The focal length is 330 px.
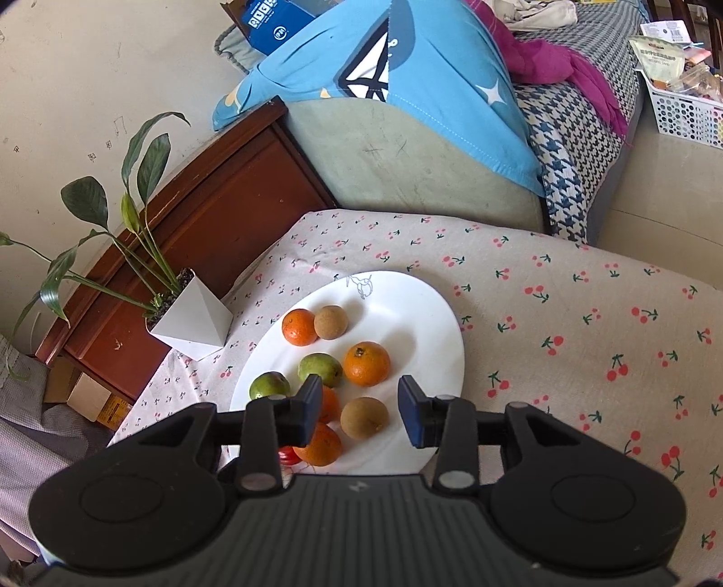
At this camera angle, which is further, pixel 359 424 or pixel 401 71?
pixel 401 71

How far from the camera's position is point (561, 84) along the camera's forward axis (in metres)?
0.324

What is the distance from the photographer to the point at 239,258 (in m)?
0.462

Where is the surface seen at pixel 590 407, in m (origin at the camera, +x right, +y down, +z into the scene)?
(0.127, 0.056, 0.144)

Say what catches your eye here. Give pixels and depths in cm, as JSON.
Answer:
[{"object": "orange", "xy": [366, 364], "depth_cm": 21.4}, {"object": "brown fruit", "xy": [364, 418], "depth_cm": 19.2}]

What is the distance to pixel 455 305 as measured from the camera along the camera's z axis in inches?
9.36

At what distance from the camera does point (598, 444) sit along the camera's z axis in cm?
5.8

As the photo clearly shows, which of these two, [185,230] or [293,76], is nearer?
[293,76]

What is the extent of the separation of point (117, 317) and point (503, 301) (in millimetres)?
452

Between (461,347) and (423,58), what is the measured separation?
0.226 m

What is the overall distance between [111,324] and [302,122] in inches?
15.00

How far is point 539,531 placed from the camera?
3.9 centimetres

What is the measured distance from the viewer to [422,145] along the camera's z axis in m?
0.302

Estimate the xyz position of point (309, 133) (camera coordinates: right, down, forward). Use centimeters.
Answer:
(-6.5, -23.6, 42.5)

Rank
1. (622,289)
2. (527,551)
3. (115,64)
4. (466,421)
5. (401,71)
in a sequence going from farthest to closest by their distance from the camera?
(115,64)
(401,71)
(622,289)
(466,421)
(527,551)

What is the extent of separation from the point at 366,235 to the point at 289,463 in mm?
248

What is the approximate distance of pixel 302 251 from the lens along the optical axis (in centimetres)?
42.3

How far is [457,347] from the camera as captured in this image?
199 mm
